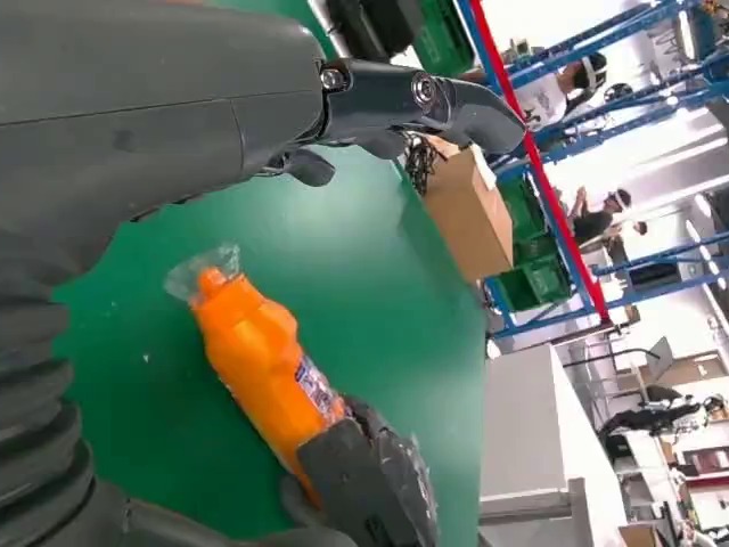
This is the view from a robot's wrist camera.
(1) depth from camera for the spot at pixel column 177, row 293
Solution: 0.369 metres
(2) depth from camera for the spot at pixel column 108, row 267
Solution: 0.343 metres
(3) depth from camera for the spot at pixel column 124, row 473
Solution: 0.306 metres
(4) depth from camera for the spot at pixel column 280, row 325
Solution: 0.364 metres
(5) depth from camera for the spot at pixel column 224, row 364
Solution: 0.352 metres
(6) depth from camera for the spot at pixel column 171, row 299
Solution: 0.376 metres
